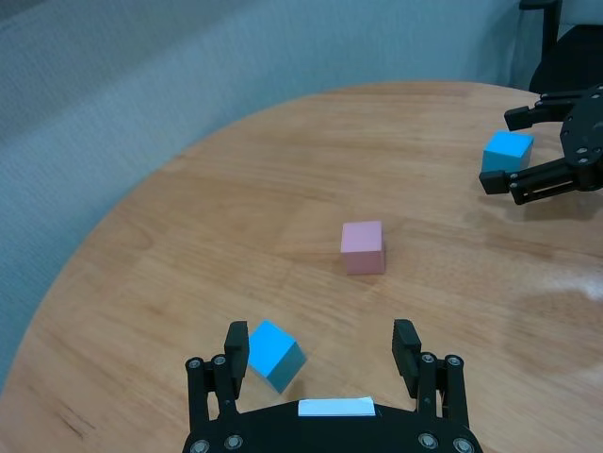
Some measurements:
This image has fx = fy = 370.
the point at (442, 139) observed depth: 15.0 in
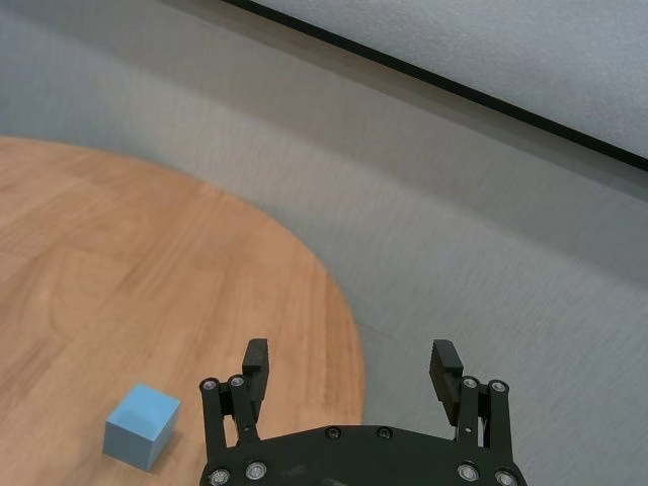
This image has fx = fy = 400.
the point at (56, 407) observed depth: 9.7 in
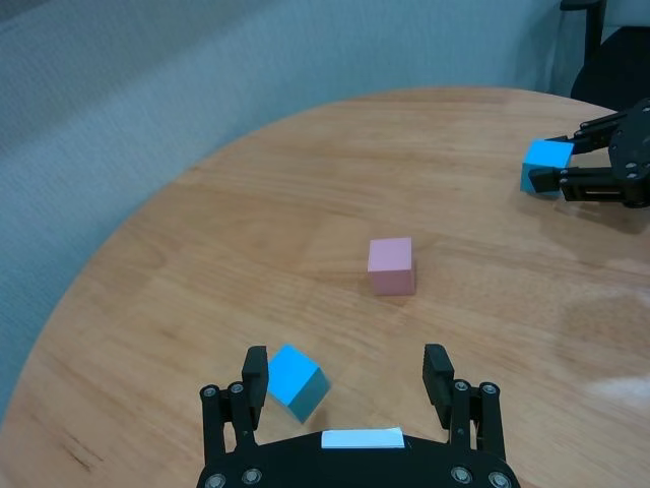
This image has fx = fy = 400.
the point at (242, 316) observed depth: 12.7 in
